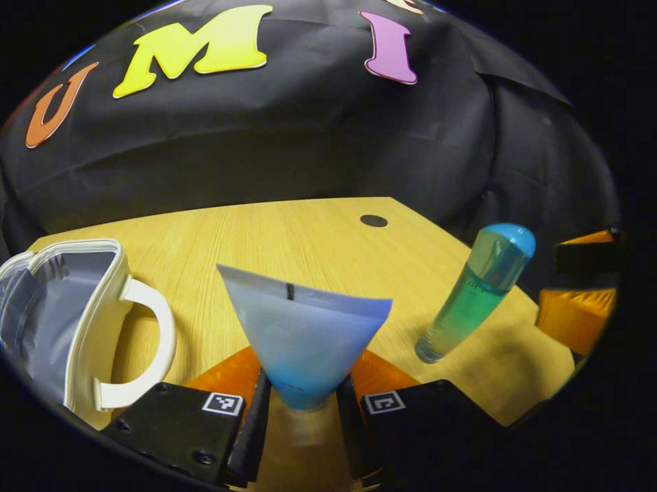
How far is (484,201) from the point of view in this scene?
0.546 metres

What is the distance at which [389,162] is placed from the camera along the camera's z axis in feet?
1.575

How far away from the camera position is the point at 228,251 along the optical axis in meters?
0.288

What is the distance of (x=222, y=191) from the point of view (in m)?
0.402

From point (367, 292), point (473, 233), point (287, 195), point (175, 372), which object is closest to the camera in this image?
point (175, 372)

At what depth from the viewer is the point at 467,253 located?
1.095 feet

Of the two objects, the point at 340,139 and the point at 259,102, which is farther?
the point at 340,139

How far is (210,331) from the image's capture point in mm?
171

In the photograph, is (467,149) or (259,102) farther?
(467,149)

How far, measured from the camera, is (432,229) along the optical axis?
39.9cm

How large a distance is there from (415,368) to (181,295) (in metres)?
0.262

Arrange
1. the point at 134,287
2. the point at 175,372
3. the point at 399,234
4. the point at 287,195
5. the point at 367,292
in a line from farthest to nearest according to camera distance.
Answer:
the point at 287,195, the point at 399,234, the point at 367,292, the point at 134,287, the point at 175,372

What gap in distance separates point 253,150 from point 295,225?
19.7 cm

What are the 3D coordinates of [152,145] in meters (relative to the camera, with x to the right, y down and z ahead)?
(-0.343, -0.233, 0.280)

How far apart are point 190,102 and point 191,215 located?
0.896ft

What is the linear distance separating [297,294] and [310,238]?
10.58 inches

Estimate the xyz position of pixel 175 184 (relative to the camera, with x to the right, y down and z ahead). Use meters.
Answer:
(-0.311, -0.148, 0.349)

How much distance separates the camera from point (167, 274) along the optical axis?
229 millimetres

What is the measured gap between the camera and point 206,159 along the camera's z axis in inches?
13.71

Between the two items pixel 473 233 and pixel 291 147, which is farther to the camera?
pixel 473 233

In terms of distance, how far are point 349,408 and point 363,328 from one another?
0.045 meters

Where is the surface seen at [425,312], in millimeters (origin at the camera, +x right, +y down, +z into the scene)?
(110, 84, 217)

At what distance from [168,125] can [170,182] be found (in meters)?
0.143
